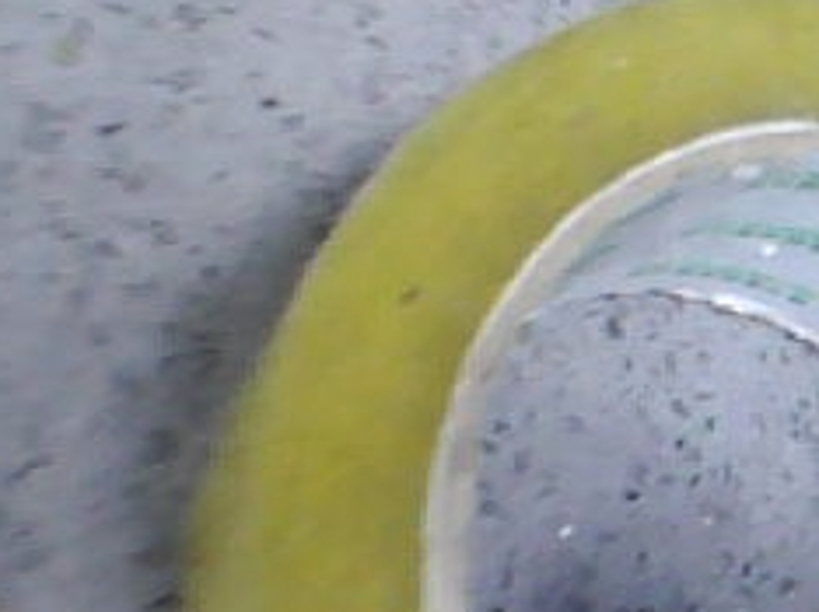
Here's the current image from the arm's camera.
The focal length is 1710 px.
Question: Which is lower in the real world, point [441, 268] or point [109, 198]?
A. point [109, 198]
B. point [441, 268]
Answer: A

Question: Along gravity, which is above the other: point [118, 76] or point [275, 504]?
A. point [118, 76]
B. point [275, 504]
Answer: B

